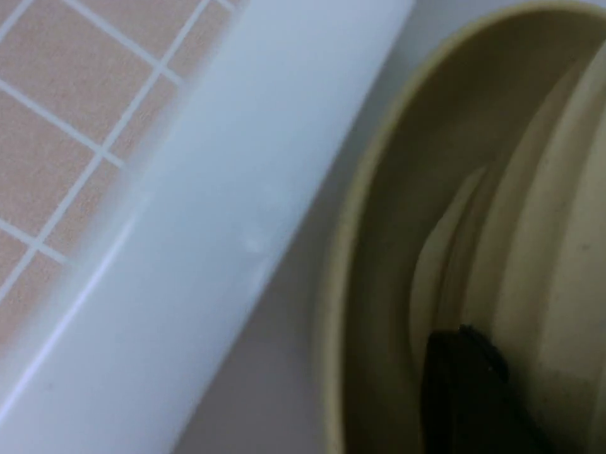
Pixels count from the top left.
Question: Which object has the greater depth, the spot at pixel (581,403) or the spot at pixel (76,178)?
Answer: The spot at pixel (76,178).

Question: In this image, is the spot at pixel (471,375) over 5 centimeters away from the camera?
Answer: Yep.

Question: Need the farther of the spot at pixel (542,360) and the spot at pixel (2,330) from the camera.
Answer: The spot at pixel (2,330).

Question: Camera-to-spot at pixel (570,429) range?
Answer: About 9.5 centimeters.

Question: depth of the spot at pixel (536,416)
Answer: About 9.3 centimeters.

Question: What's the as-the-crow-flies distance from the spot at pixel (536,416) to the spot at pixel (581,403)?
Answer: About 0.7 centimeters.

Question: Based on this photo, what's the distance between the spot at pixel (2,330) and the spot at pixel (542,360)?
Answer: About 17.1 centimeters.

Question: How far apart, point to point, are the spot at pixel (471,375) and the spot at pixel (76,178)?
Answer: About 16.1 centimeters.

